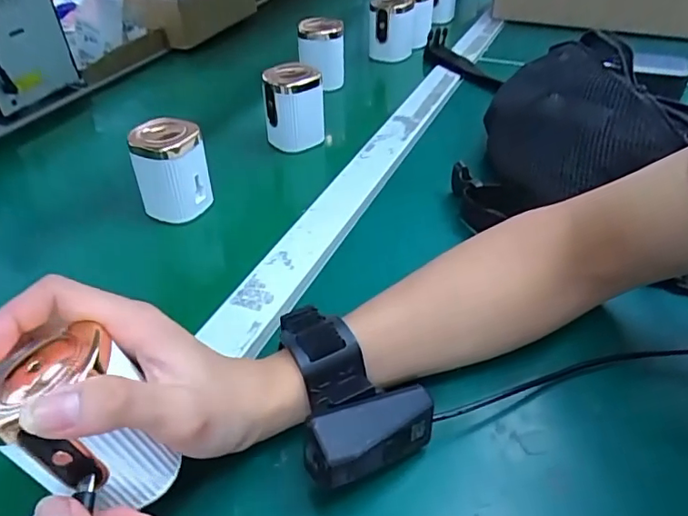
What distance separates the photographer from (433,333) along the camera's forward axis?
316 millimetres

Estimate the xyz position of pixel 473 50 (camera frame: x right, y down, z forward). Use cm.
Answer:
(18.1, -29.3, 79.8)

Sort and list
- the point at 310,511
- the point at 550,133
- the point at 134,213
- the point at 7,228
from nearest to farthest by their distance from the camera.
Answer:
the point at 310,511, the point at 550,133, the point at 7,228, the point at 134,213

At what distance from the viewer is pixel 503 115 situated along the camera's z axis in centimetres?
51.7

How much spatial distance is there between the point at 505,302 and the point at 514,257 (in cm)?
2.8

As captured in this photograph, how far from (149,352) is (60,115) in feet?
1.925

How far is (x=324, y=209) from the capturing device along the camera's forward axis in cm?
48.3

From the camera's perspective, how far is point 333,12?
1.305m

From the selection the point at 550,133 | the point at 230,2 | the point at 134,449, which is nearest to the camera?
the point at 134,449

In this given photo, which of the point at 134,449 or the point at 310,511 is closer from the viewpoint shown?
the point at 134,449

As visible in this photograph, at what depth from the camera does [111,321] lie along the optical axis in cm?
24.1

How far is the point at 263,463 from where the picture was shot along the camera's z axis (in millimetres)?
291

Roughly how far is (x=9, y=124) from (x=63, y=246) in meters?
0.161

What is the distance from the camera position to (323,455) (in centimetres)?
25.4

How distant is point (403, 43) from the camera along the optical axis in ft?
2.570

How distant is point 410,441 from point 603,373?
0.135m

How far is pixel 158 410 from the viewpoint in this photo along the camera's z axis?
8.31 inches

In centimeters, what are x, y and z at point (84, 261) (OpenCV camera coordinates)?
(-32.2, 0.4, 66.7)

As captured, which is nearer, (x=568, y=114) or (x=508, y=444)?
(x=508, y=444)

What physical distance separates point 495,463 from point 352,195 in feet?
0.882

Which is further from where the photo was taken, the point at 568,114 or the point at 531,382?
the point at 568,114

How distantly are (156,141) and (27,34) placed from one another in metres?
0.317

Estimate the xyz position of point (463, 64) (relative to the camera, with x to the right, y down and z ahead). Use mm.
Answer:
(159, -256, 751)
